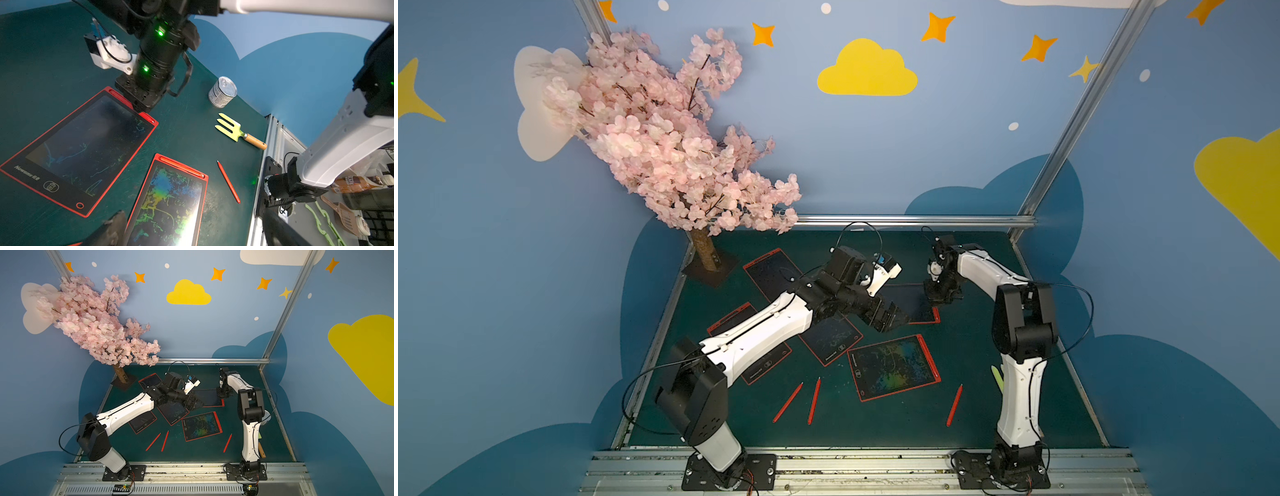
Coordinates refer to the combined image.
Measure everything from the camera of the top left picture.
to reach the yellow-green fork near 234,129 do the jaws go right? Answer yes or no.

Yes.

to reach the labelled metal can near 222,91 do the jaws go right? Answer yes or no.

Yes.

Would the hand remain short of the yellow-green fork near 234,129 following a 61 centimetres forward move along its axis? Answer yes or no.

No.

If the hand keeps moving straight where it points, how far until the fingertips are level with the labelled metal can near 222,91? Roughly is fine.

Approximately 36 centimetres.

